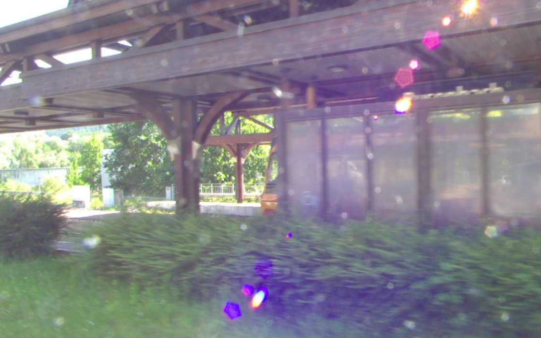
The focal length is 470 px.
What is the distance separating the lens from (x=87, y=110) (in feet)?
33.1

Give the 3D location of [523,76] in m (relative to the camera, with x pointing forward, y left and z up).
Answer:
(6.61, -3.74, 1.32)

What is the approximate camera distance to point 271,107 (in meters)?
9.48

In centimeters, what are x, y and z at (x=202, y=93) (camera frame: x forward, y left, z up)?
(822, 112, 123)

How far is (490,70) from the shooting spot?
6.07 metres

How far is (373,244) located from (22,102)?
7.23 meters

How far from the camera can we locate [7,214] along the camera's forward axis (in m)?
7.98

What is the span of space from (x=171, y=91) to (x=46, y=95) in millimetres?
1872

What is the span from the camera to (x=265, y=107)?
9.58 m

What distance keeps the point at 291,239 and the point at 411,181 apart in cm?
145

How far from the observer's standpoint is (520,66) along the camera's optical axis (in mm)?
5930

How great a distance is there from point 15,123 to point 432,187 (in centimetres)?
1180

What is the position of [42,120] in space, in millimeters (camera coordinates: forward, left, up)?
(11971, 5337, 1095)

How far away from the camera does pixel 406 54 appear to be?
17.6ft

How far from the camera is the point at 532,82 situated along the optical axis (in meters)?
5.36

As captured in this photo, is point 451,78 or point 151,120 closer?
point 451,78

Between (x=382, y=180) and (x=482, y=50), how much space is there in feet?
5.91

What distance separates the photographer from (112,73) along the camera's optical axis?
7.00 m

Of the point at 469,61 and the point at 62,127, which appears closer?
the point at 469,61

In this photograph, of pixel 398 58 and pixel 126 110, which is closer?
pixel 398 58

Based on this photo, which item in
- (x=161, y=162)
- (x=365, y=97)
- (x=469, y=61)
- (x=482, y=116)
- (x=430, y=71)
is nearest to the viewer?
(x=482, y=116)

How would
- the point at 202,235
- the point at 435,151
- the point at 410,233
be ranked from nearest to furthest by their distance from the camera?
the point at 410,233 < the point at 435,151 < the point at 202,235

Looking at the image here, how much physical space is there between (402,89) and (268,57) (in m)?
2.03
